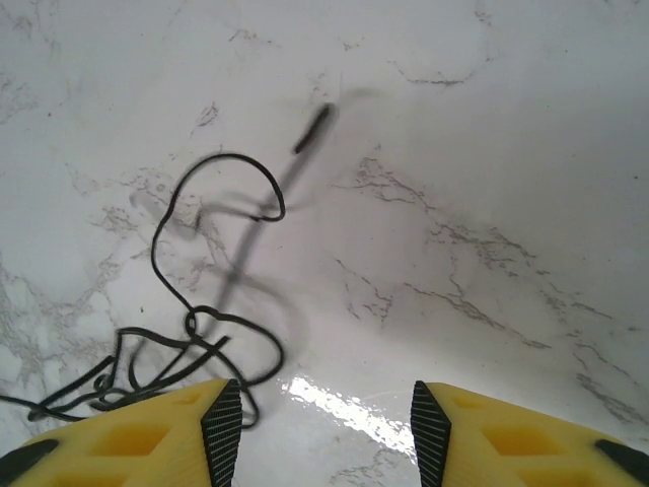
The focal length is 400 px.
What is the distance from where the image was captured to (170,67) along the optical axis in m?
0.197

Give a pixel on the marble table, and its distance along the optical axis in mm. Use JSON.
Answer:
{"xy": [507, 152], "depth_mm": 124}

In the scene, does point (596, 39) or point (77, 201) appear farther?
point (77, 201)

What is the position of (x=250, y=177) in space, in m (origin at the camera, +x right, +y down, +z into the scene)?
(-0.032, -0.030, 0.172)

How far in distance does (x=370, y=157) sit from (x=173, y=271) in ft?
0.363

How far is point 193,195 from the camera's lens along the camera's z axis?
0.188 meters

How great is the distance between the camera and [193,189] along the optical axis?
18.8 cm

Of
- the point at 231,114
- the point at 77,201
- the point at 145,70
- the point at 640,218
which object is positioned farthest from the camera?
the point at 77,201

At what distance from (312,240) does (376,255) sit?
27 mm

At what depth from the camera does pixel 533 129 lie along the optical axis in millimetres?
121

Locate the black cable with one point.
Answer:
(155, 260)

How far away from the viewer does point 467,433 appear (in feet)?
0.218

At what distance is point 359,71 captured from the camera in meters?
0.149

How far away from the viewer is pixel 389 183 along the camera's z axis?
142 millimetres

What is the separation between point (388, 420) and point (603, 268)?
0.084 m

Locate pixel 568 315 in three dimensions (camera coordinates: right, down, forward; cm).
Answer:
(7.1, 2.0, 11.6)

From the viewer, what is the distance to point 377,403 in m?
0.143

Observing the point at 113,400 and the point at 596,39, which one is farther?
the point at 113,400

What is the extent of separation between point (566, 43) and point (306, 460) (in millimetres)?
169
